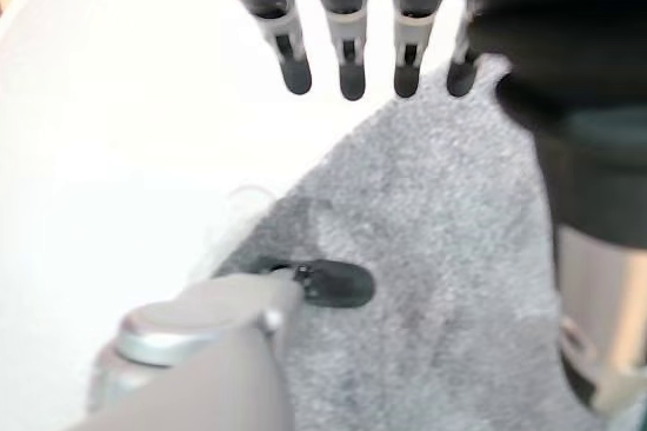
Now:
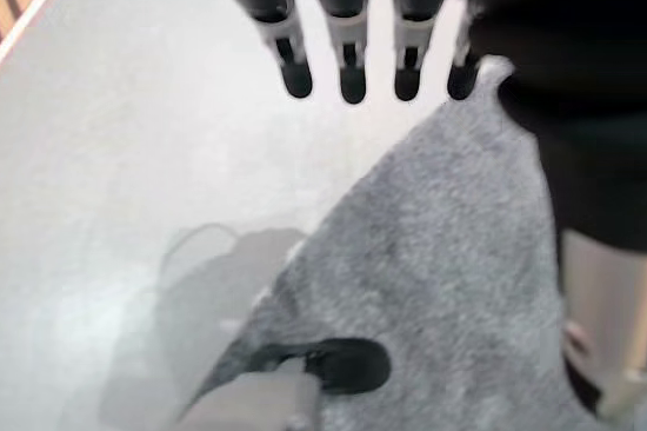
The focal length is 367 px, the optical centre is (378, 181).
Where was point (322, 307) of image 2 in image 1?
[317, 232]
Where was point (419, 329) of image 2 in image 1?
[405, 262]
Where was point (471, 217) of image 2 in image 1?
[469, 167]
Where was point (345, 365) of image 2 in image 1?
[331, 283]
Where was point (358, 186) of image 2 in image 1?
[359, 127]
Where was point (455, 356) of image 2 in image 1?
[438, 290]
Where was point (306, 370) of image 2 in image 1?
[294, 279]
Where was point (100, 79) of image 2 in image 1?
[130, 6]
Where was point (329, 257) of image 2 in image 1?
[327, 189]
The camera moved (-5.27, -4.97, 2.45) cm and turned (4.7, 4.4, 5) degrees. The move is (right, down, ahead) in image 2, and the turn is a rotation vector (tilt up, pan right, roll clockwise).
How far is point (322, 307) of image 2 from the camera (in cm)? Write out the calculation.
In image 1: (317, 232)
Lens distortion: small
Without the rotation = (317, 232) rotated by (-4.7, -4.4, -5) degrees = (293, 271)
Shift in y = 271 - 307 = -36 px
Pixels from centre = 271 - 181 = 90 px
Depth = (focal length * move down - pixels from centre * move ahead) / shift = (367 * (-4.97) - 90 * 2.45) / (-36) = (-1823.99 - 220.5) / (-36) = -2044.49 / (-36) = 56.8 cm
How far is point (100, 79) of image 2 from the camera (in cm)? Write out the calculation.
In image 1: (130, 6)
Lens distortion: small
Without the rotation = (130, 6) rotated by (-4.7, -4.4, -5) degrees = (82, 56)
Shift in y = 56 - 79 = -23 px
Pixels from centre = 56 - 181 = -125 px
Depth = (focal length * move down - pixels from centre * move ahead) / shift = (367 * (-4.97) - (-125) * 2.45) / (-23) = (-1823.99 - (-306.25)) / (-23) = -1517.74 / (-23) = 66.0 cm
